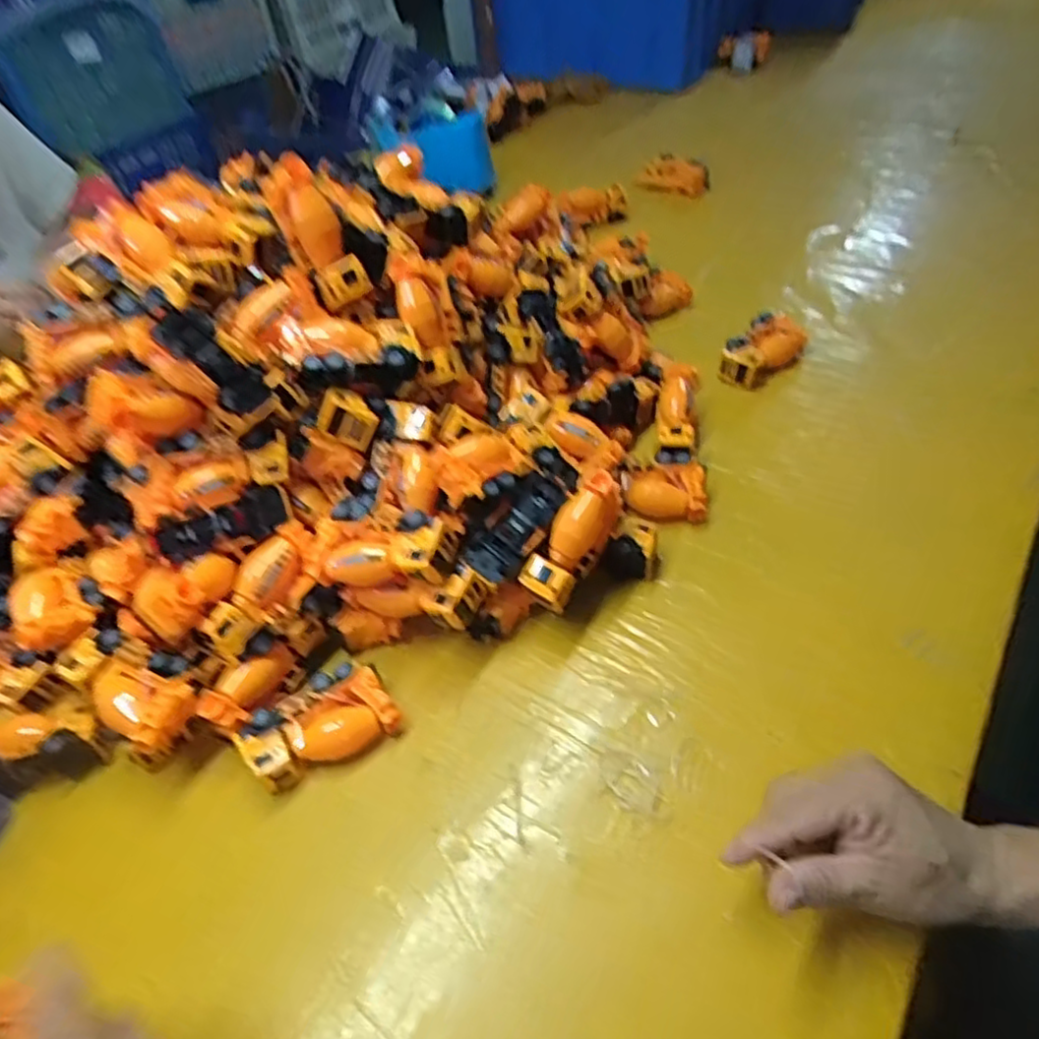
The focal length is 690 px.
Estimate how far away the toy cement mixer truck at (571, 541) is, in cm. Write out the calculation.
Endpoints: (615, 478), (534, 598)
Real size ≈ 10.9 cm
Apparent size = √((615 − 534)² + (598 − 478)²) = 145 px
Depth = focal length × real size ÷ apparent size = 690 × 10.9 ÷ 145 = 51.9 cm
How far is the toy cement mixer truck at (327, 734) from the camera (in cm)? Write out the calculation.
Endpoints: (248, 769), (385, 687)
Real size ≈ 11.3 cm
Apparent size = √((385 − 248)² + (769 − 687)²) = 160 px
Depth = focal length × real size ÷ apparent size = 690 × 11.3 ÷ 160 = 48.7 cm
